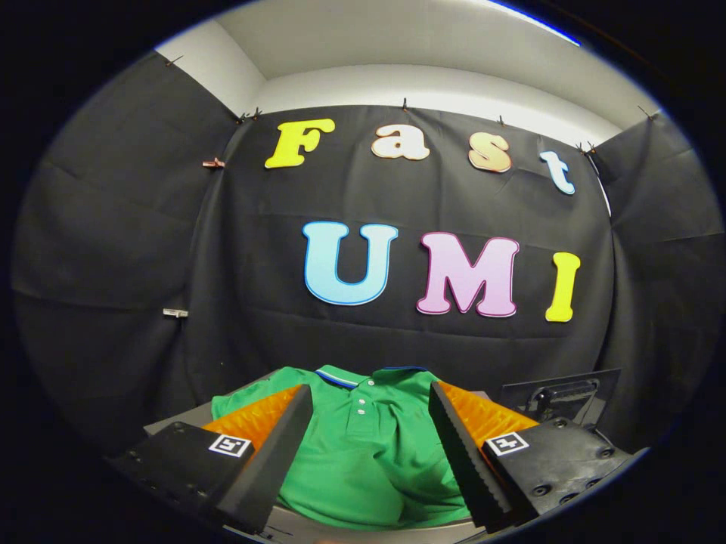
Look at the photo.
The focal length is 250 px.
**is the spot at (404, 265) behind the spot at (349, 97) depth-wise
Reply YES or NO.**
NO

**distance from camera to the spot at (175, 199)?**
~73.3 centimeters

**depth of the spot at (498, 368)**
~73.5 centimeters

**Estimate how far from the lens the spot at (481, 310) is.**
~77.5 centimeters

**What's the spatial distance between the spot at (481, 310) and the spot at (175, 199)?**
~125.3 centimeters

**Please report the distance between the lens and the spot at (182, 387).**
~70.6 centimeters

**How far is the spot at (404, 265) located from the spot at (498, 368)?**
~55.6 centimeters

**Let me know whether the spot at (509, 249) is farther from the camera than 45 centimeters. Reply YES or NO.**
YES

